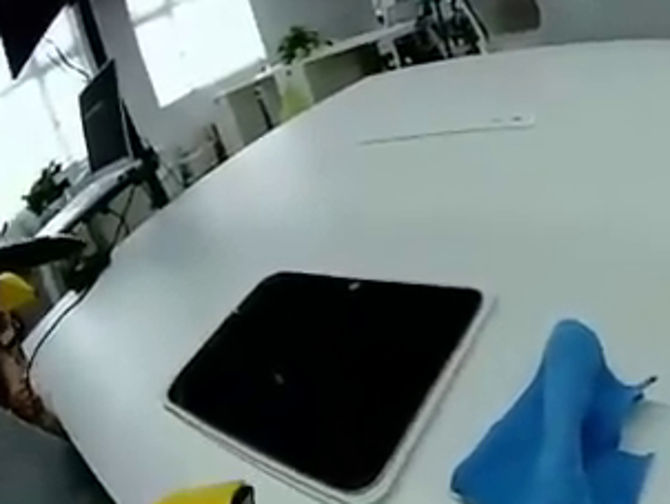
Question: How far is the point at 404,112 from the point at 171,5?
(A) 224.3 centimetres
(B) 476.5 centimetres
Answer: (B)

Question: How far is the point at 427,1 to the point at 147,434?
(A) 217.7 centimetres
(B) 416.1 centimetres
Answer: (B)

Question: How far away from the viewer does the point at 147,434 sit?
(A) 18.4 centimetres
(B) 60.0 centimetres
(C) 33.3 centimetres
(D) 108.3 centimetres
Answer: (C)

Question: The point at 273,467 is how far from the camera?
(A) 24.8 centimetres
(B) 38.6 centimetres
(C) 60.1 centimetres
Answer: (A)

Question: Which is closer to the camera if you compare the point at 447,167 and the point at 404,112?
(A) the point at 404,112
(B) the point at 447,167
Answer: (B)

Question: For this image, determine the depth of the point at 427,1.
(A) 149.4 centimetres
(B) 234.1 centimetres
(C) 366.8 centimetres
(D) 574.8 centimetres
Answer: (C)

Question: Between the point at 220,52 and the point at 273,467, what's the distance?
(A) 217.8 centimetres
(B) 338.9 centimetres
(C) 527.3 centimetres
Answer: (C)

